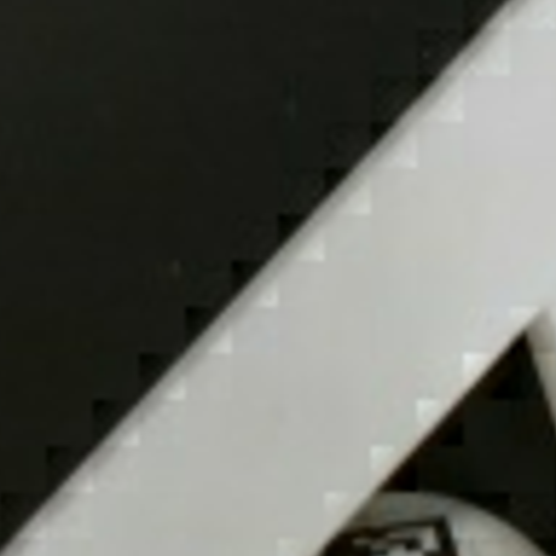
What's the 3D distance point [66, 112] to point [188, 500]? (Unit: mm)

They're about 46 mm apart.

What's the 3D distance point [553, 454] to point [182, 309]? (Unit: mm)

They're about 61 mm apart.

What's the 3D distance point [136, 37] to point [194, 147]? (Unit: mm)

They're about 13 mm apart.

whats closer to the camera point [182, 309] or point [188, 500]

Going with point [188, 500].

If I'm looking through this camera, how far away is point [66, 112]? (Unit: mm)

Roughly 146 mm from the viewpoint.

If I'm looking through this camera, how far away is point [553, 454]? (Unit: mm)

Depth: 145 mm.

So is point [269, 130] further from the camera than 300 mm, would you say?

no

